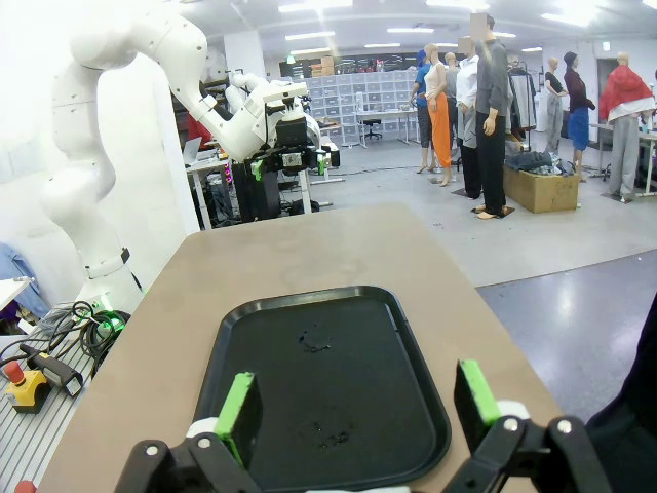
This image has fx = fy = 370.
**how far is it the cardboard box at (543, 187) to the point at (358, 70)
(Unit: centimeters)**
My estimate is 382.2 cm.

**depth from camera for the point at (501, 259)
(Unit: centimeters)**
Close to 255.2 cm.

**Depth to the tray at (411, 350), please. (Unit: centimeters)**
Approximately 42.9 cm.

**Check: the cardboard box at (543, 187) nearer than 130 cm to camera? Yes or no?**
No.

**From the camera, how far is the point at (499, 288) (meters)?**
I'd estimate 2.225 m.

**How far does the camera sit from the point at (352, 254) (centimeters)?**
I'd say 70.8 cm.

